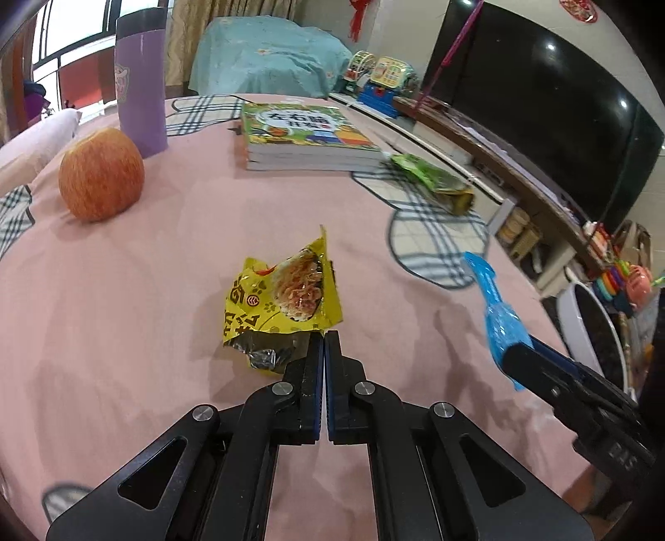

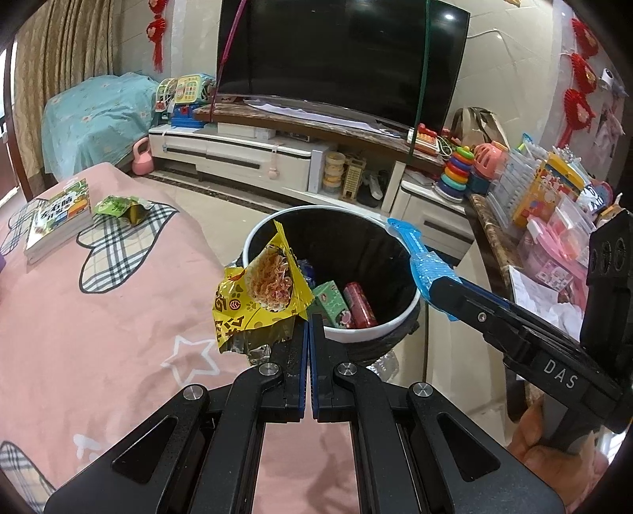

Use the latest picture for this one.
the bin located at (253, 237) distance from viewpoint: 27 centimeters.
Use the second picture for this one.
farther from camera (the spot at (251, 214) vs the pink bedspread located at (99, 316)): The spot at (251, 214).
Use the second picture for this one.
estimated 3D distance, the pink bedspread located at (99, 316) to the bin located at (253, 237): 21 centimeters.
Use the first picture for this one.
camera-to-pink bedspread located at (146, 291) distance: 14 centimeters.
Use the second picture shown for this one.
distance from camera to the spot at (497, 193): 54 centimeters.
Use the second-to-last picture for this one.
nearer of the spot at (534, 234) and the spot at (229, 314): The spot at (229, 314).
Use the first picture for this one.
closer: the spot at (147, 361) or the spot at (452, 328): The spot at (147, 361).
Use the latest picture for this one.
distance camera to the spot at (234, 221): 111 centimeters.
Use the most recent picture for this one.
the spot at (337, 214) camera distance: 34 centimeters.
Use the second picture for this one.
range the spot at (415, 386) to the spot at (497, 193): 76 centimeters.
